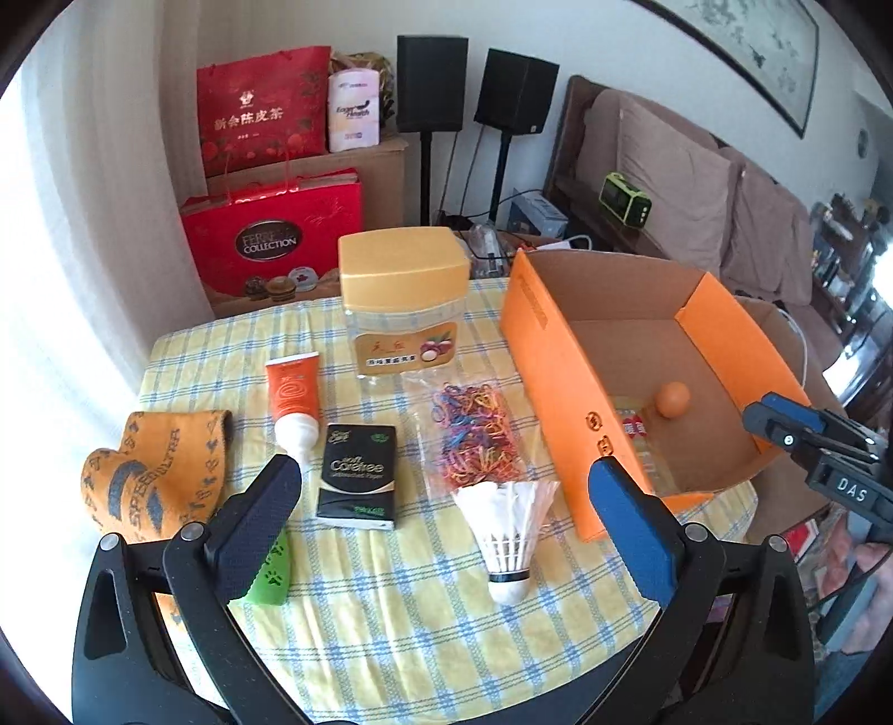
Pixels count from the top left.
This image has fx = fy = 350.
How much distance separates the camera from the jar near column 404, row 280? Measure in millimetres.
215
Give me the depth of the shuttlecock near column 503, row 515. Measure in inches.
7.5
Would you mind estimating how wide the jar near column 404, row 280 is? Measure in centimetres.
8.5
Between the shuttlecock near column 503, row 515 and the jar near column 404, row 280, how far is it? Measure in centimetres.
15.7
